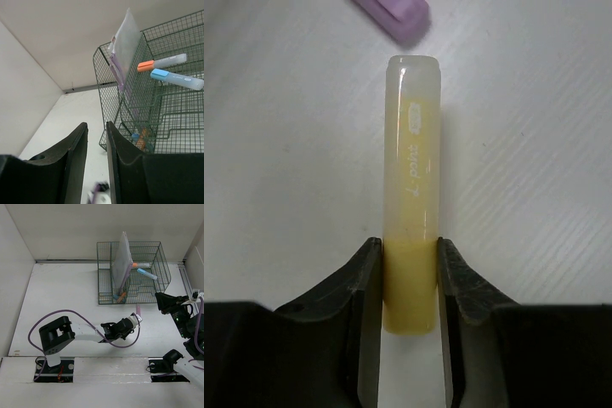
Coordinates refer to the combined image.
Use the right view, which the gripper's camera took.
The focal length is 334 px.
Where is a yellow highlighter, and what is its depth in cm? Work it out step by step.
Location: (413, 169)
Endpoints: (409, 335), (413, 55)
Span in pixels = sqrt((413 - 409)**2 + (335 - 55)**2) = 280 px
Physical span ~ 11.7 cm
Depth = focal length * physical span / span in pixels = 334 * 11.7 / 280 = 14.0 cm
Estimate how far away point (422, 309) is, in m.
0.138
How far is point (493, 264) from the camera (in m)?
0.181
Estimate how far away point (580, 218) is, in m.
0.176
